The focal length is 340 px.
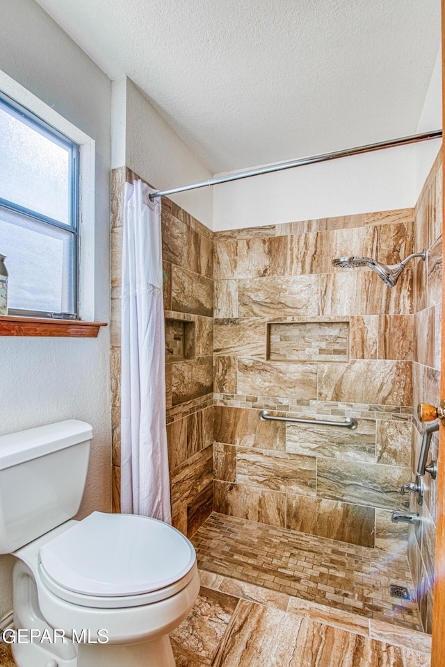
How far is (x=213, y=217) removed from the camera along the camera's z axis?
8.04 feet

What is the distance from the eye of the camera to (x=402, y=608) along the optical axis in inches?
61.7

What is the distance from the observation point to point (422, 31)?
1322mm

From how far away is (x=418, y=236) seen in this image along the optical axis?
1838 millimetres

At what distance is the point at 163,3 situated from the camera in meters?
1.24

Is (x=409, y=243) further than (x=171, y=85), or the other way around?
(x=409, y=243)

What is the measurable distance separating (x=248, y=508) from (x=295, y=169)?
7.54 feet

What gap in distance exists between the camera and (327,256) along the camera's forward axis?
214cm

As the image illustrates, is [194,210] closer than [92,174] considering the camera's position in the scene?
No

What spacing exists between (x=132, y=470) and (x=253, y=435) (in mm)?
990

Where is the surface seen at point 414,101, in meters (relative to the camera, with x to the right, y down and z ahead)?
(0.96, -1.17, 1.70)

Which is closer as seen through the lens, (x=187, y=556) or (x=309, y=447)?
(x=187, y=556)

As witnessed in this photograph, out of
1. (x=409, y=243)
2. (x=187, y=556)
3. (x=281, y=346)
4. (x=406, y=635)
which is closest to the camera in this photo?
(x=187, y=556)

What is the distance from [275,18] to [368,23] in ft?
1.18

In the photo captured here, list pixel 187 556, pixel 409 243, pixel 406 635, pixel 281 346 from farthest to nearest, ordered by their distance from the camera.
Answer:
pixel 281 346 > pixel 409 243 > pixel 406 635 > pixel 187 556

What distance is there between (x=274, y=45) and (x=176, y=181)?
0.84m

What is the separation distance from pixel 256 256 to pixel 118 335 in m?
1.15

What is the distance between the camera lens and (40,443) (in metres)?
1.15

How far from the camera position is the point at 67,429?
1.31m

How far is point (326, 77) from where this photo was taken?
1.58 meters

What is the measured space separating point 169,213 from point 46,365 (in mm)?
1059

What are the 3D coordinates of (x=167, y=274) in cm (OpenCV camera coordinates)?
(-30, -33, 188)

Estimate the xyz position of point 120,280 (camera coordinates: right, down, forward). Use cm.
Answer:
(-48, -25, 161)
